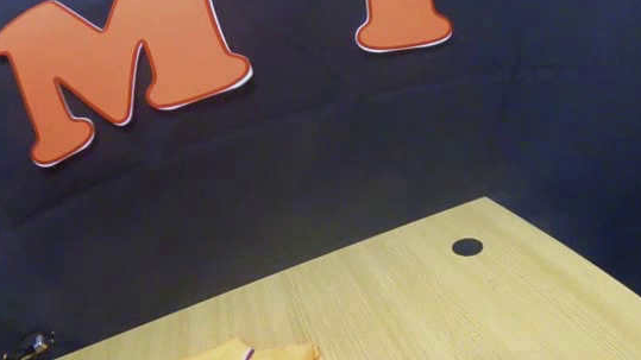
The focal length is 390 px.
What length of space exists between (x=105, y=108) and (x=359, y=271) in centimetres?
49.4

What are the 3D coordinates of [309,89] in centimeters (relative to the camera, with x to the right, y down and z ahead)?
(-1.8, -15.4, 55.9)

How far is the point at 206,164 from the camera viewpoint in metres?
0.562

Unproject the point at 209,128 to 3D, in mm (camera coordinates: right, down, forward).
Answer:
(-160, -90, 542)

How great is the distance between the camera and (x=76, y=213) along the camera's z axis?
525 millimetres

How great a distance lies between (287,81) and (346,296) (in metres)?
0.376

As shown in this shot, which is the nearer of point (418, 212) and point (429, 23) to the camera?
point (429, 23)

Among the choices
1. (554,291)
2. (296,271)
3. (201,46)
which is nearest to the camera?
(554,291)

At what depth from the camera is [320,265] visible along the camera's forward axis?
0.656 m

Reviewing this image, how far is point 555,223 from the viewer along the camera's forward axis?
80.1 centimetres

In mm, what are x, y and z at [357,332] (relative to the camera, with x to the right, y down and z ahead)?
(47, 228, 467)

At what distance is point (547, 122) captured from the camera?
0.683 m

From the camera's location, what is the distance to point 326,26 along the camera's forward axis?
0.524 m

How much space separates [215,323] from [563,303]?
1.744 feet

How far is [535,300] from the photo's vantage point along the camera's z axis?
0.423 m

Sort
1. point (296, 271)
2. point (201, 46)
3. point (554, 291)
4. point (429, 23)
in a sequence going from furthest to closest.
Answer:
point (296, 271)
point (429, 23)
point (201, 46)
point (554, 291)

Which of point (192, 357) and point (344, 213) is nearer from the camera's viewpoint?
point (192, 357)

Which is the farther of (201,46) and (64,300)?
(64,300)

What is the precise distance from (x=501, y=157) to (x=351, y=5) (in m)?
0.431

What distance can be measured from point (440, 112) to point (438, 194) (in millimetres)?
181

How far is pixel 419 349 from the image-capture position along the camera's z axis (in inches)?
15.93

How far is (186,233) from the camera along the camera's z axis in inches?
23.50

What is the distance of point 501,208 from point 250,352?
1.787 feet
